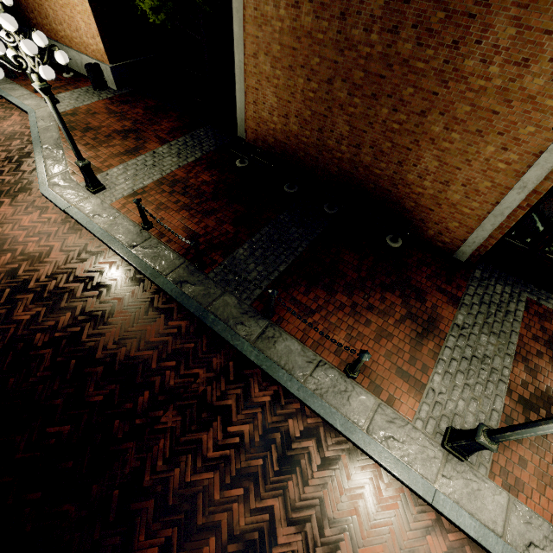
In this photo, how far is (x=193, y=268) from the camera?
21.3 ft

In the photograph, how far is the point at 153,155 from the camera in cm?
912

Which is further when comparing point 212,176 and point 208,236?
point 212,176

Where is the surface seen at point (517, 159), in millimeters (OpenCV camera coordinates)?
(4709, -2291, 5410)

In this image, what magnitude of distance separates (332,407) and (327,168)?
640cm

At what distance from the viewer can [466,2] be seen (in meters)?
4.57

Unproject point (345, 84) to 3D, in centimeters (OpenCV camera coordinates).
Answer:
(160, -448, 645)

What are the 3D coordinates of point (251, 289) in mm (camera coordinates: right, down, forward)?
(-577, 283, 6254)

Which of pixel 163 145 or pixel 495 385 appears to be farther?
pixel 163 145

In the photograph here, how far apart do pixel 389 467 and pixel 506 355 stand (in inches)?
139

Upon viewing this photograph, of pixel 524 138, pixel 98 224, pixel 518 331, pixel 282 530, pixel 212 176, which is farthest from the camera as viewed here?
pixel 212 176

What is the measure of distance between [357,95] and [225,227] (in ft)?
14.7

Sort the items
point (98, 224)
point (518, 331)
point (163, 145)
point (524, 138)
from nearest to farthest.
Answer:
point (524, 138)
point (518, 331)
point (98, 224)
point (163, 145)

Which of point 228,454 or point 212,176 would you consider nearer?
point 228,454

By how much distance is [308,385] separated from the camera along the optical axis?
507cm

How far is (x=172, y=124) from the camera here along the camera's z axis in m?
10.5

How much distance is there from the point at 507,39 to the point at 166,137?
373 inches

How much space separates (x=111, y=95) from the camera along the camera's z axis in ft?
37.8

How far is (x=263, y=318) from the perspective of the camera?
5832mm

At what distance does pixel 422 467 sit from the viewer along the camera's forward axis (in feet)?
14.6

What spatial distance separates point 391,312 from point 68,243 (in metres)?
7.92

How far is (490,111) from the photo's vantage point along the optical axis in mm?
5219

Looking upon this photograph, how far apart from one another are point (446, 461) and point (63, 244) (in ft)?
30.0
